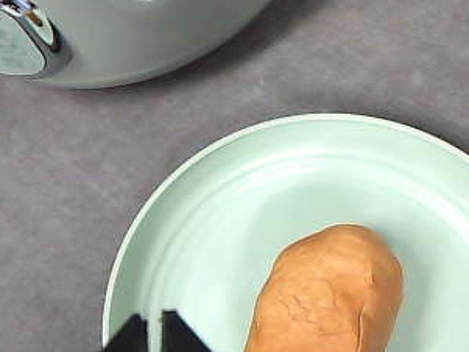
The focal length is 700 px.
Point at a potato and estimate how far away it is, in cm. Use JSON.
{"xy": [331, 295], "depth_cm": 27.9}
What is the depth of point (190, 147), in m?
0.379
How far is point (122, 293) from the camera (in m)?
0.338
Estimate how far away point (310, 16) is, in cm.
38.8
